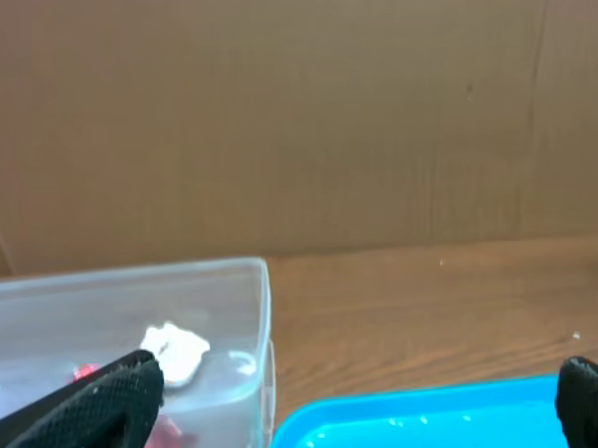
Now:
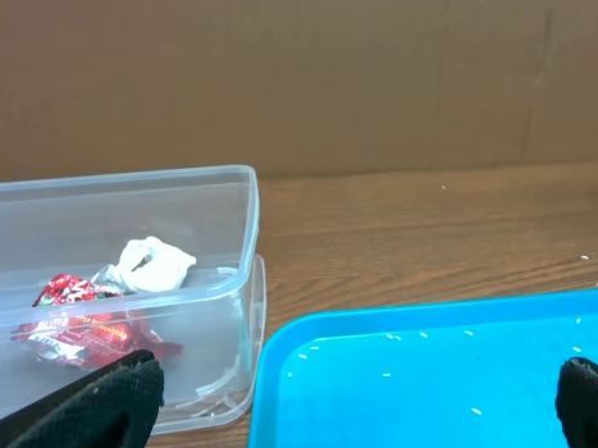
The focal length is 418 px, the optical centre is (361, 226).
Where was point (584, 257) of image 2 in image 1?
[576, 336]
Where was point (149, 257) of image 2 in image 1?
[166, 345]
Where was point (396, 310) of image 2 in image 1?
[398, 396]
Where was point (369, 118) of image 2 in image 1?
[370, 199]
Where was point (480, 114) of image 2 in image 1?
[473, 194]
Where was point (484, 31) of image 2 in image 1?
[473, 121]
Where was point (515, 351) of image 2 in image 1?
[513, 437]
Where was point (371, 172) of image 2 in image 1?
[373, 248]
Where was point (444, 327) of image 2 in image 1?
[445, 411]
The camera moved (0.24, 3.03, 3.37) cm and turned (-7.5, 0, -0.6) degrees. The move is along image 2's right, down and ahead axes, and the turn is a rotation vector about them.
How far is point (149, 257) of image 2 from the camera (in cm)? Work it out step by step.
Same point in image 1: (166, 345)
Lens distortion: small
With the camera's turn undone = (166, 345) rotated by (7.5, 0, 0.6) degrees = (170, 286)
Parallax in y = 286 − 257 = 29 px
Pixels from centre = 286 − 226 = 60 px
Depth = (focal length × move down − pixels from centre × move ahead) ÷ parallax = (418 × 3.03 − 60 × 3.37) ÷ 29 = (1266.54 − 202.2) ÷ 29 = 1064.34 ÷ 29 = 36.7 cm
